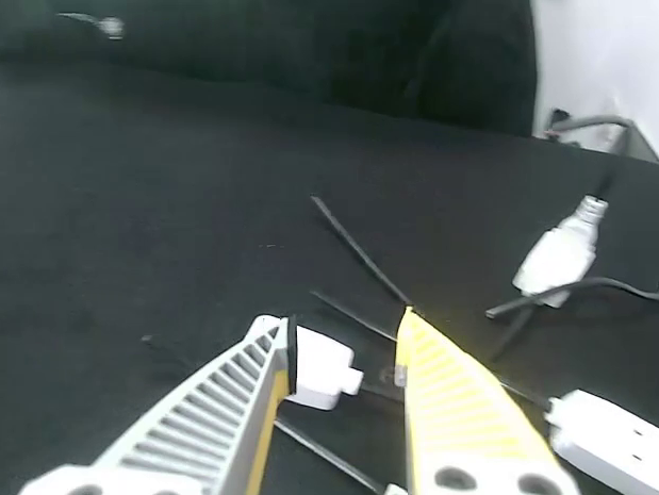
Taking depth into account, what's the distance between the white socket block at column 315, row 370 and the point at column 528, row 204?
The distance is about 22.9 cm.
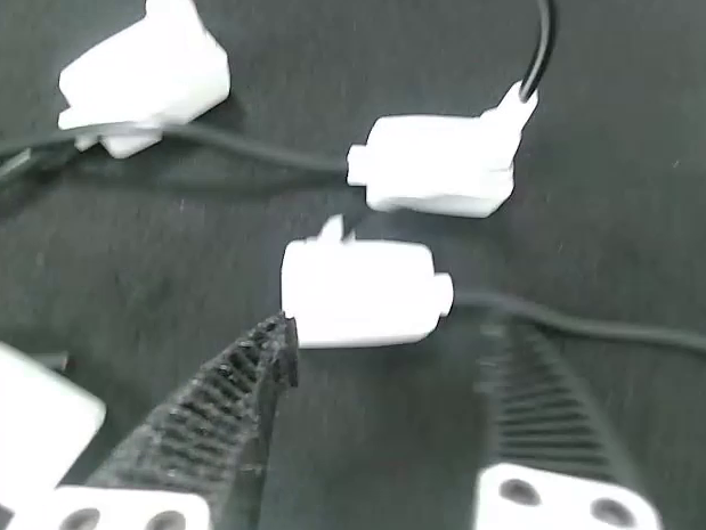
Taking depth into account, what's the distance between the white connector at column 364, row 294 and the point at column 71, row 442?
The distance is about 9.1 cm.
